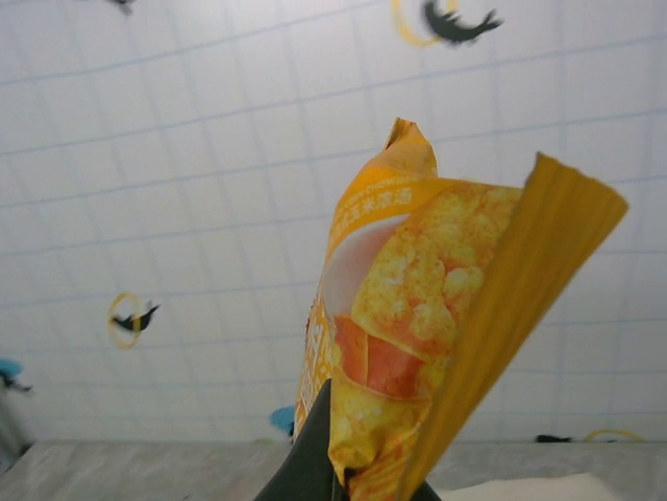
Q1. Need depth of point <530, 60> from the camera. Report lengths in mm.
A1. 422

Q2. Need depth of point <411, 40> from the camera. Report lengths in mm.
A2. 433

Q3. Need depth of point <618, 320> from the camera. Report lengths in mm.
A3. 516

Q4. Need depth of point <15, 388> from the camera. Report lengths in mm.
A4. 744

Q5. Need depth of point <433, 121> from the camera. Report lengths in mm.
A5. 461

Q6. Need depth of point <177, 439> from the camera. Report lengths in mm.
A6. 721

